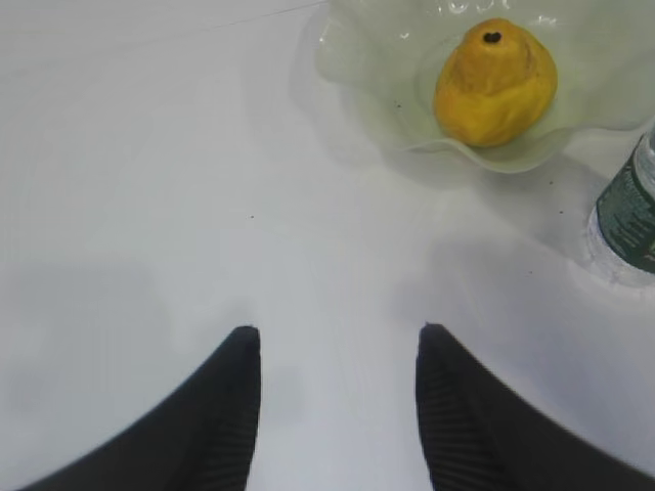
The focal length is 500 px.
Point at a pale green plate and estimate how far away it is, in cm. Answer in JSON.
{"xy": [358, 92], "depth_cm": 32.4}
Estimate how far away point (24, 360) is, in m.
0.322
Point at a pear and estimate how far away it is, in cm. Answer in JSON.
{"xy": [496, 82], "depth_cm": 28.4}
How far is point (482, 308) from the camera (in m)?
0.293
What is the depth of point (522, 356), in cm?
27.8
